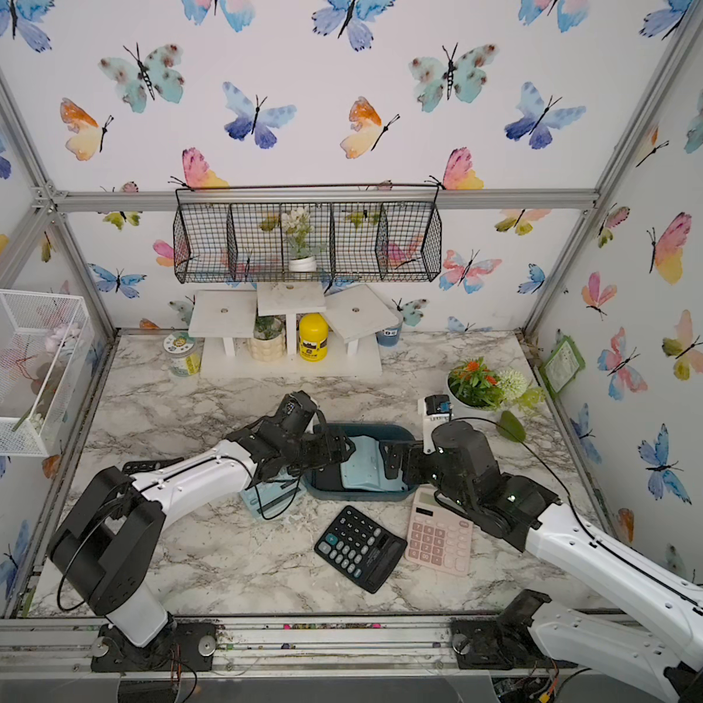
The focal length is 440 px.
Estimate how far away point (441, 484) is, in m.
0.654
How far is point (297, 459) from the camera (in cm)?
73.8
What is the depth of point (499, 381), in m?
0.927
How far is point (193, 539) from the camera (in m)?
0.876
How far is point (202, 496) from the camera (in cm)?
54.3
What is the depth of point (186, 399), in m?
1.092
